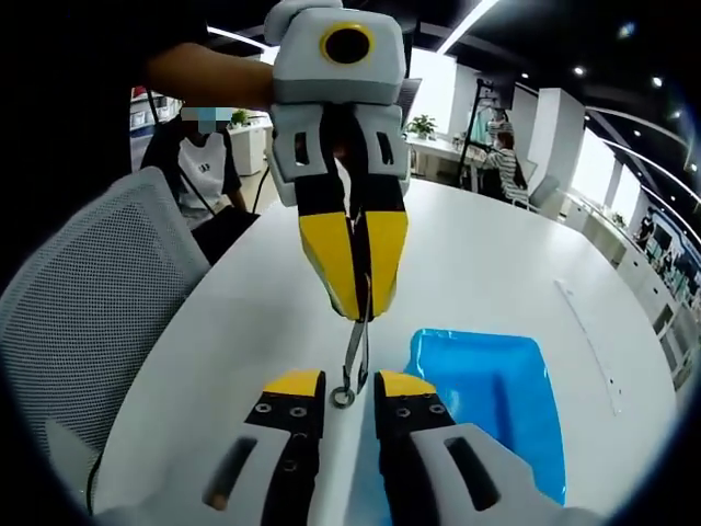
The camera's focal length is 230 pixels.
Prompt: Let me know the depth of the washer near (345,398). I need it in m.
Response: Maybe 0.161 m.

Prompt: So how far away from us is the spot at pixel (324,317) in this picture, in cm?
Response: Around 22.6 cm.

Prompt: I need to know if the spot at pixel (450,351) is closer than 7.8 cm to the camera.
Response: No

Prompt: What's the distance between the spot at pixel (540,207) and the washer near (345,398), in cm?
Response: About 216.1 cm apart.

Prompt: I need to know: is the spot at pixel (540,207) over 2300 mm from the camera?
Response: No

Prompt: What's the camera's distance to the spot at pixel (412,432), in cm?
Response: Its depth is about 6.0 cm.

